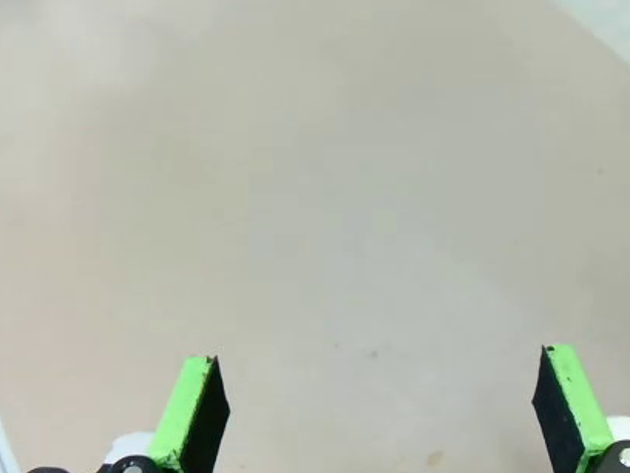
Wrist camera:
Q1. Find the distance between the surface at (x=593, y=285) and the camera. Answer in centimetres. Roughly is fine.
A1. 35 centimetres.

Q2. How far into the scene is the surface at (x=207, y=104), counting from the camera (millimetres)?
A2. Around 481 millimetres.

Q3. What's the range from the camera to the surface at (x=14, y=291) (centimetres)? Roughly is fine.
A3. Estimated at 46 centimetres.

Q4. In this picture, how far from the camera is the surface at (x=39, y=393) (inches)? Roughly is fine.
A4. It's about 16 inches away.

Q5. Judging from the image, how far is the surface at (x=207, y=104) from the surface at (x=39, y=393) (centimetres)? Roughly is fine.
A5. 29 centimetres

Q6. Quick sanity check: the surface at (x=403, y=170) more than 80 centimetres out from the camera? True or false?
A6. false

